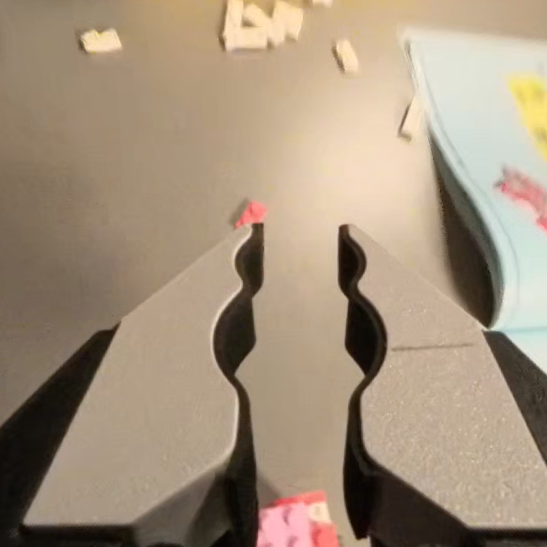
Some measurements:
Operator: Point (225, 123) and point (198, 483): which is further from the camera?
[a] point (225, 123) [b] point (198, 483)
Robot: a
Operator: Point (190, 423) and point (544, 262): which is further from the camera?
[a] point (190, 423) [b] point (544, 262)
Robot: b
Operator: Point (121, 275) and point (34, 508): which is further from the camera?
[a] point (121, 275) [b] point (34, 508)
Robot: a
